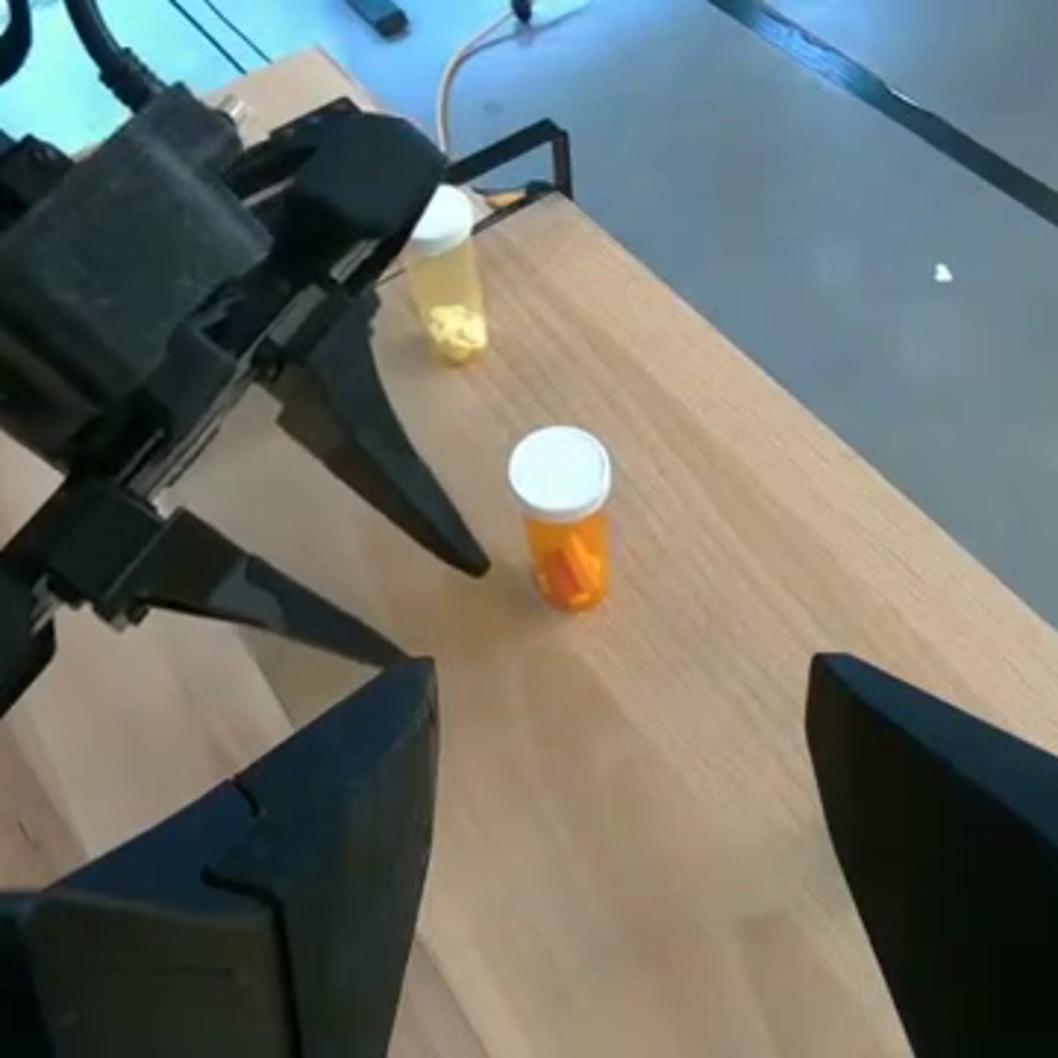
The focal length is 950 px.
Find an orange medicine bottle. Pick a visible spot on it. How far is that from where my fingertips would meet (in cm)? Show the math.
Where the fingertips would meet: pixel (641, 691), depth ≈ 10.9 cm
Orange medicine bottle: pixel (559, 459), depth ≈ 23.8 cm
Ahead = object depth - fingertip depth = 23.8 - 10.9 = 12.9 cm
Right of the fingertips ≈ -0.8 cm
Down from the fingertips ≈ -3.6 cm
Distance = √(ahead² + right² + down²) = √(12.9² + (-0.8)² + (-3.6)²) = 13.4 cm
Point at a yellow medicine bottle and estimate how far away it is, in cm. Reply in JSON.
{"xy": [442, 251], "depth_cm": 30.8}
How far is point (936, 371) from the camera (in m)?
1.571
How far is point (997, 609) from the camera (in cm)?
28.1
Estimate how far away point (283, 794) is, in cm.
7.1
